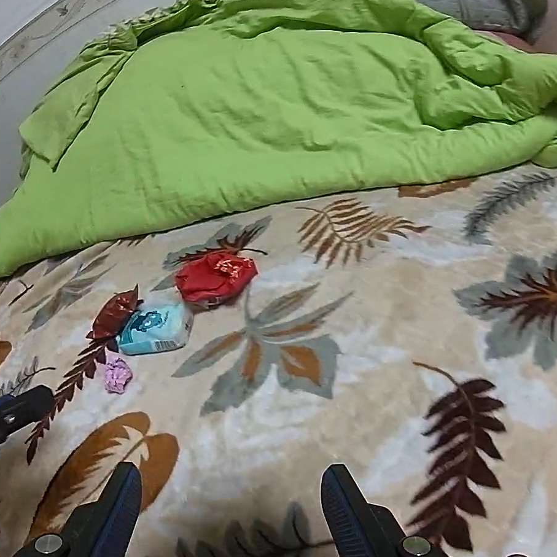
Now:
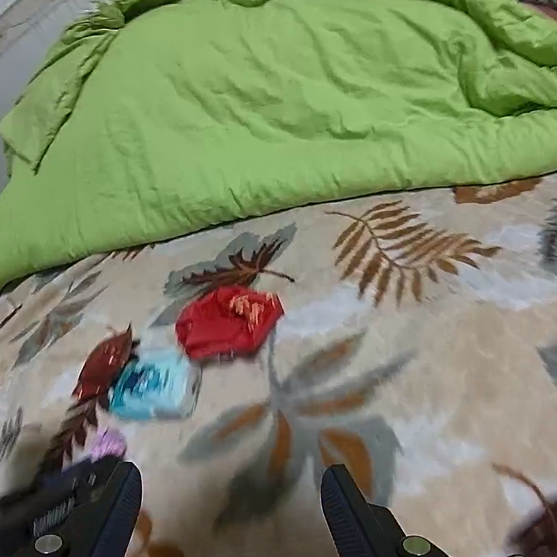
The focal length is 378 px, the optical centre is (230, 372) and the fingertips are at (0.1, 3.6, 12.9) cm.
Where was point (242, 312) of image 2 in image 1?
[225, 271]
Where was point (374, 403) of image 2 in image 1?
[322, 327]
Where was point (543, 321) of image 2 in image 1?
[459, 273]
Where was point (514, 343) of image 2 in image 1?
[433, 286]
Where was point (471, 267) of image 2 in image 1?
[401, 237]
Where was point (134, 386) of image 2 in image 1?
[139, 326]
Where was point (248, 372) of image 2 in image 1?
[229, 313]
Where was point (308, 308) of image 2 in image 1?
[276, 270]
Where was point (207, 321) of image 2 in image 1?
[199, 275]
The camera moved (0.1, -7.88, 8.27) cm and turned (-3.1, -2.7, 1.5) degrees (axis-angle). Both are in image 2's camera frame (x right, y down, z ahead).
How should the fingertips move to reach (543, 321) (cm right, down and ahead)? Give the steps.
In image 1: (459, 273)
Lens distortion: too large to triangulate
Depth ≈ 20.0 cm
Right of the camera ≈ 22.5 cm
Down from the camera ≈ -3.6 cm
From the fingertips = (right, down, depth) − fingertips = (22.5, -3.6, 20.0) − (0.1, 3.6, 12.9) = (22.4, -7.2, 7.1) cm
If I closed now, would that point be between the fingertips? no
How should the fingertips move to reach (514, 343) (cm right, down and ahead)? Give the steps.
In image 1: (433, 286)
Lens distortion: too large to triangulate
Depth ≈ 20.2 cm
Right of the camera ≈ 19.2 cm
Down from the camera ≈ -1.9 cm
From the fingertips = (right, down, depth) − fingertips = (19.2, -1.9, 20.2) − (0.1, 3.6, 12.9) = (19.1, -5.5, 7.3) cm
If I closed now, would that point be between the fingertips? no
